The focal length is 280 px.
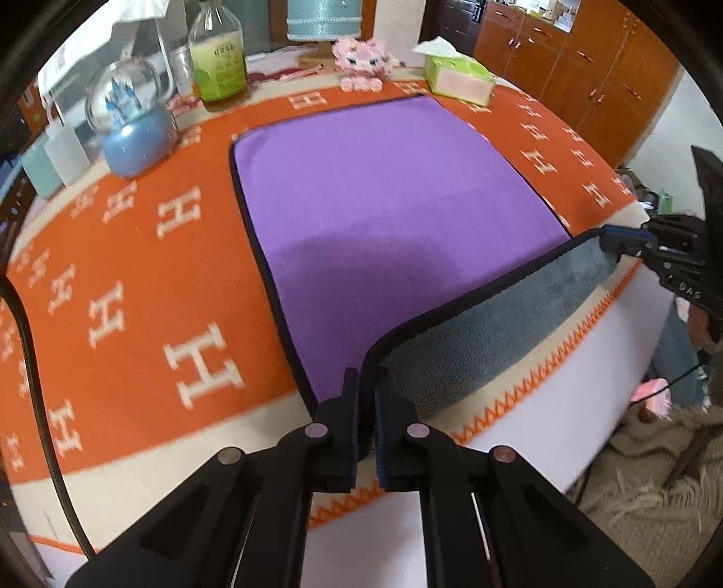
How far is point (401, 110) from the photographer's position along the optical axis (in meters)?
0.286

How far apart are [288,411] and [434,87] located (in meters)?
0.471

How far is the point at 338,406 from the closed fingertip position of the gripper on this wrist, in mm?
38

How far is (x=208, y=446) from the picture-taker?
0.448ft

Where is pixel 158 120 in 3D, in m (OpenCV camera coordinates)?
(-0.229, -0.210, 0.199)

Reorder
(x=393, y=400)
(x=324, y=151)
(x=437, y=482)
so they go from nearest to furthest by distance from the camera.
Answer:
(x=437, y=482) < (x=393, y=400) < (x=324, y=151)

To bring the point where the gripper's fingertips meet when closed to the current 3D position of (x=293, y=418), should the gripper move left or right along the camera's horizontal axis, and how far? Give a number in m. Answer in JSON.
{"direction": "left", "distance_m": 0.038}

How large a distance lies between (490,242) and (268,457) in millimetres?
216

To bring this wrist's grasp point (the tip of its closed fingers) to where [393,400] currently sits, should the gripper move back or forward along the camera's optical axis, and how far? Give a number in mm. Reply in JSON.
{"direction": "back", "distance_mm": 35}

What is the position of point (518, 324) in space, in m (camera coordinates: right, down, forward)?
(0.111, 0.013, 0.171)

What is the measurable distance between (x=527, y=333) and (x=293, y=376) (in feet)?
0.529

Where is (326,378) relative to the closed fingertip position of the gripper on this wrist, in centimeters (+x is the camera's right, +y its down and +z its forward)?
(-1.9, 0.7, 2.6)

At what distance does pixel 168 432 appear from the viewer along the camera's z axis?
0.136 meters

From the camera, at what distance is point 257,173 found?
0.724 feet

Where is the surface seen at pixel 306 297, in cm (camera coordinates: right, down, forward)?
(-3.4, -0.5, 17.6)

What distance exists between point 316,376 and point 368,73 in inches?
15.98

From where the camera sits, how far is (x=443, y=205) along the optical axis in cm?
21.9

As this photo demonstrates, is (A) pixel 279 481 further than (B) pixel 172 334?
No

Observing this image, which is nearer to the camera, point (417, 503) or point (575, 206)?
point (417, 503)

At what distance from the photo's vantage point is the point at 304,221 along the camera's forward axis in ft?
0.659

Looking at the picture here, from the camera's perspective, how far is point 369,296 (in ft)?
0.591

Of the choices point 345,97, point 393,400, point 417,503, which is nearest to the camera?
point 393,400

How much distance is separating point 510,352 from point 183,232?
273 mm

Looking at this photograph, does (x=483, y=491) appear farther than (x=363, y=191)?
No

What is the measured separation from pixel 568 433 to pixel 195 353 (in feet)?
0.908

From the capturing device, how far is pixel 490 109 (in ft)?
1.116

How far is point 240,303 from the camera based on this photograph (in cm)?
17.6
